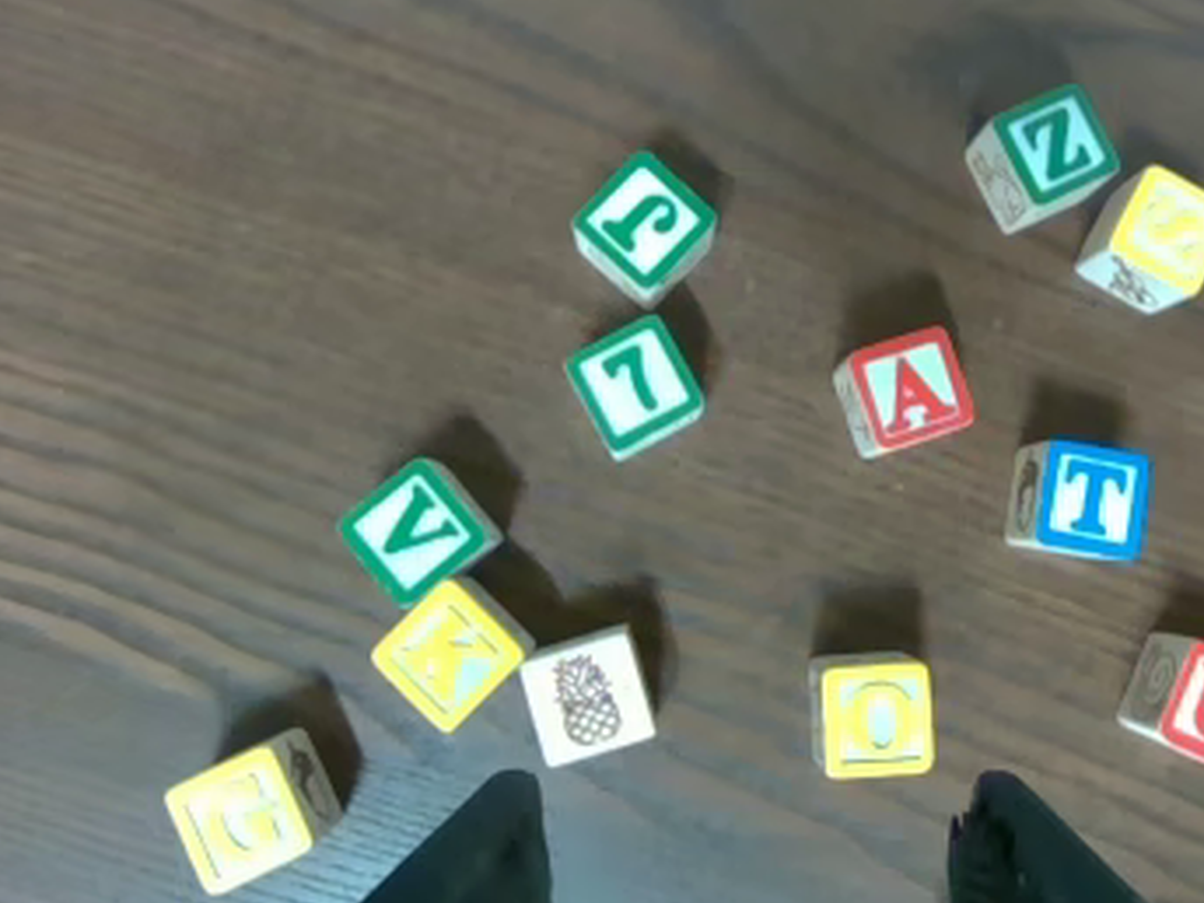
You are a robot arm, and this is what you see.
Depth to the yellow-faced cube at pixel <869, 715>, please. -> approx. 31.2 centimeters
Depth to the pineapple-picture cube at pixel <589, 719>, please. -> approx. 30.6 centimeters
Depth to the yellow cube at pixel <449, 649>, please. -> approx. 30.5 centimeters
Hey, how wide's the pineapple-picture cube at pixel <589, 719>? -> approx. 3.0 centimeters
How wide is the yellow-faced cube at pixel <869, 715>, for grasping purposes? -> approx. 3.3 centimeters
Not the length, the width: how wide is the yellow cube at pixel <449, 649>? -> approx. 3.3 centimeters
